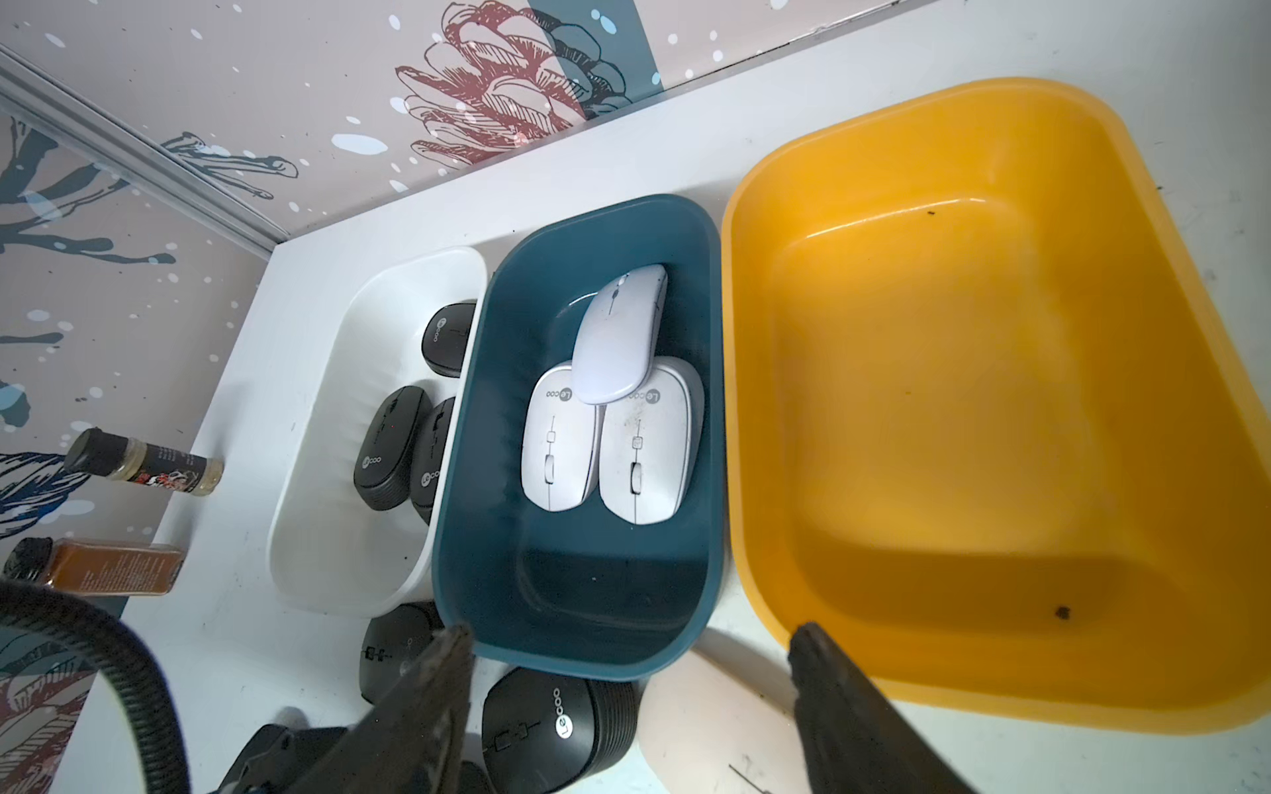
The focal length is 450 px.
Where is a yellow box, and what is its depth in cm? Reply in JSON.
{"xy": [962, 413], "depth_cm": 22.4}
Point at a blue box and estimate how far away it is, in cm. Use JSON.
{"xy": [583, 585], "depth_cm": 27.4}
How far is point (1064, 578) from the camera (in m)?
0.188
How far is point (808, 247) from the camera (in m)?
0.287
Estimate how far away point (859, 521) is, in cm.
22.6
